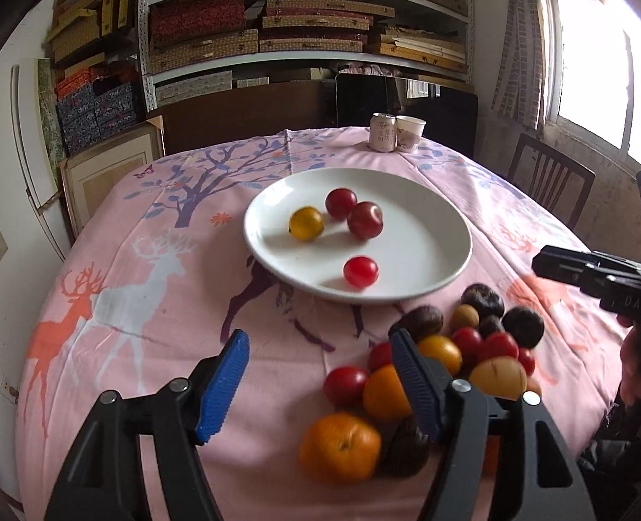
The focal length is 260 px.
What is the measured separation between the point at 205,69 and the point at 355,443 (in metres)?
1.395

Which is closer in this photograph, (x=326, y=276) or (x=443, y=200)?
(x=326, y=276)

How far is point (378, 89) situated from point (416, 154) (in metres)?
0.824

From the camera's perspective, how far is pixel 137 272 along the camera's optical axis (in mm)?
255

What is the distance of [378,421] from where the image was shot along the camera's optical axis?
14.4 cm

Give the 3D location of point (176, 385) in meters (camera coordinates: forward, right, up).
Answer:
(0.069, -0.048, -0.041)

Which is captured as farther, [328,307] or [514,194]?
[514,194]

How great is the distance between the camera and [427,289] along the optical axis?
0.642 ft

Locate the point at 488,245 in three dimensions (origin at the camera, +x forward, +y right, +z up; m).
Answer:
(0.295, 0.225, 0.021)

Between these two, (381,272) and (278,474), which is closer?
(278,474)

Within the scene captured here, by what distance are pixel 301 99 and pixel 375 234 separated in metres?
1.130

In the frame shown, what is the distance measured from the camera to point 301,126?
1.172 meters

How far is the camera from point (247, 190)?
1.314ft

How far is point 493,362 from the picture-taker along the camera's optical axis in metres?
0.119

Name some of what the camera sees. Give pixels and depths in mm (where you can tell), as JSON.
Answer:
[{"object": "yellow fruit", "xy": [305, 223], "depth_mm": 270}, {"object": "paper cup", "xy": [410, 134], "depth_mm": 542}, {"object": "drink can", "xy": [382, 132], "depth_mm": 542}, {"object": "wooden chair", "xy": [547, 176]}, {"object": "red cherry tomato", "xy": [360, 271], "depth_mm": 223}, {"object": "white plate", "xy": [429, 210], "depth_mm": 324}]

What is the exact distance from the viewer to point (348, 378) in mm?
152

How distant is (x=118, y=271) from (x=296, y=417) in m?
0.275

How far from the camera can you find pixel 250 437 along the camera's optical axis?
0.138 m
